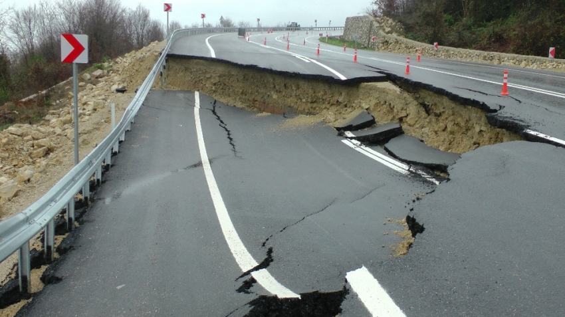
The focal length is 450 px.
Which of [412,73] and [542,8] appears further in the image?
[542,8]

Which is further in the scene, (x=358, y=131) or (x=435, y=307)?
(x=358, y=131)

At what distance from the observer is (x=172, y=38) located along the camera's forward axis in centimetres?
2409

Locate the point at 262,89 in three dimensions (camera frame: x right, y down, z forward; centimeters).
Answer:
(-61, -216, 1395)

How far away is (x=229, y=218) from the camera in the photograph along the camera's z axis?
5758 millimetres

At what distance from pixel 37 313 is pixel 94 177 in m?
3.89

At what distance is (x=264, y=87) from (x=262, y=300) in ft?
35.1

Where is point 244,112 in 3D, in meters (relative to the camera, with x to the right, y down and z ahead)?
(-1.12, -1.37, 13.34)

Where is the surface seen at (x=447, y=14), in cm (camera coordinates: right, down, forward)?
(1186, -1035, 3225)

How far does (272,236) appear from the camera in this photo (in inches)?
203

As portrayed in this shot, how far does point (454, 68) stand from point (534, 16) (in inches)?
499

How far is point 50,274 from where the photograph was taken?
14.9 ft

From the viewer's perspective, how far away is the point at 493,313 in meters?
3.31

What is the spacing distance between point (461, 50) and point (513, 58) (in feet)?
12.7

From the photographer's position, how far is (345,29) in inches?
1897

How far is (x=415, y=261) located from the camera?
4105mm

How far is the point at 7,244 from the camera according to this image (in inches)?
153

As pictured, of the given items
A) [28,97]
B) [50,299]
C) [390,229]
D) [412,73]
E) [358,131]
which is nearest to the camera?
[50,299]

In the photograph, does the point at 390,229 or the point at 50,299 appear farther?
the point at 390,229

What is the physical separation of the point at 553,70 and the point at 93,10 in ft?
145

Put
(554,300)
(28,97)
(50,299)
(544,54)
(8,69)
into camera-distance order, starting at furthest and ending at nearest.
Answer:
(8,69), (28,97), (544,54), (50,299), (554,300)

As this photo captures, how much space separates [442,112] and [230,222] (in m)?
5.73

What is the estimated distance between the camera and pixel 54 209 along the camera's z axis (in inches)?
196
